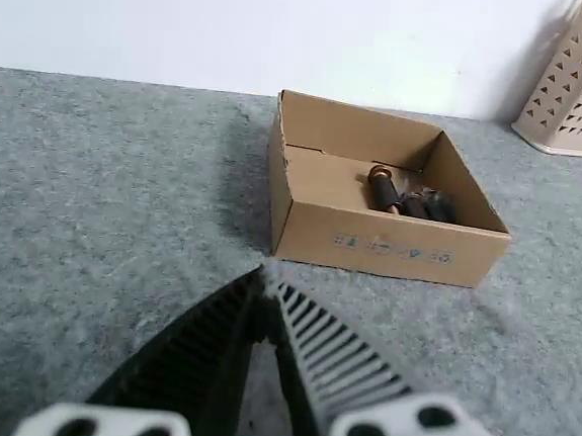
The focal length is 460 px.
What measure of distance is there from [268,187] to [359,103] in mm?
229

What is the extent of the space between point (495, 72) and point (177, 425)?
60.2 cm

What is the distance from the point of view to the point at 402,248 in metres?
0.300

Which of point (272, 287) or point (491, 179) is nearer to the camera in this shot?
point (272, 287)

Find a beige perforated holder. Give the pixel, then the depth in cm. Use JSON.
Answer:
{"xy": [575, 86], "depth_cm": 53.0}

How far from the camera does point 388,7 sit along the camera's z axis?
468 mm

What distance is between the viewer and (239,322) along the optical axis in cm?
10.9

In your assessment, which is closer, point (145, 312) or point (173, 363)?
point (173, 363)

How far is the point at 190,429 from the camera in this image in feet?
0.253

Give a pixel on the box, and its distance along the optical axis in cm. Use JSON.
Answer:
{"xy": [375, 240], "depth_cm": 29.5}

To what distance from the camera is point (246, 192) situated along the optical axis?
0.350 metres

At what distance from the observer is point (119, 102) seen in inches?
15.91

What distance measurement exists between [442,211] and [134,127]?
263 millimetres

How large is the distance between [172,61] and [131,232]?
0.731 feet

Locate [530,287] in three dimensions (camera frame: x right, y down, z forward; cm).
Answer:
(18.3, 5.3, 34.9)

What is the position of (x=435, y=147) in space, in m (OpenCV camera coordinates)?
(0.135, -0.066, 0.424)

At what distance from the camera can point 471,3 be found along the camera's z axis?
493 mm

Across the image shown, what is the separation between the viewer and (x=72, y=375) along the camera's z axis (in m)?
0.208

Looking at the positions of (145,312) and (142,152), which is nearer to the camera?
(145,312)
